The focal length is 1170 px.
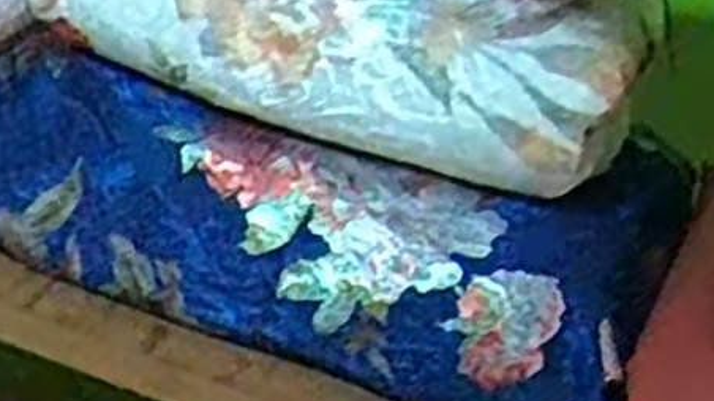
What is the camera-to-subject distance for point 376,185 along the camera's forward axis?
0.449 m

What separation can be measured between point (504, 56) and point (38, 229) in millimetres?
205

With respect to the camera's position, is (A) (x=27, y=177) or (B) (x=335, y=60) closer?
(B) (x=335, y=60)

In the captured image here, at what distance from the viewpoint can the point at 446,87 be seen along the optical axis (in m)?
0.418

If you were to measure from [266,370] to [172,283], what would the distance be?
0.051 metres

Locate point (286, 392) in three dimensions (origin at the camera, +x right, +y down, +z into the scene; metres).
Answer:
(-0.028, 0.075, 0.457)

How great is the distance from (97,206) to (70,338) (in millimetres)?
57

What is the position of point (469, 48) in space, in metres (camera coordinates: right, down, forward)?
(0.040, -0.054, 0.414)

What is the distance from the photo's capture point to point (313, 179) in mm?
453

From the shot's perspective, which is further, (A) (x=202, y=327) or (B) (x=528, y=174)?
(A) (x=202, y=327)

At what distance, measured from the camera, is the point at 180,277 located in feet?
1.518

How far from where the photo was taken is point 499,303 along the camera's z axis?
0.426 m

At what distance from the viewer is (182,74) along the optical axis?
453 millimetres

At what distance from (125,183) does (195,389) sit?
86mm

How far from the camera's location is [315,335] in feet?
1.481

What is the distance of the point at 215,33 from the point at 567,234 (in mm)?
152

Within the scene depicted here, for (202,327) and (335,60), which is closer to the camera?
(335,60)

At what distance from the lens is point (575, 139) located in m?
0.410

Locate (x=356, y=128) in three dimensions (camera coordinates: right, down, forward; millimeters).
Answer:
(0, -27, 438)

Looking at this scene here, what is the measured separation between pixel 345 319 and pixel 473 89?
9.9cm

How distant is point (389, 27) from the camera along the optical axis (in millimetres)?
421
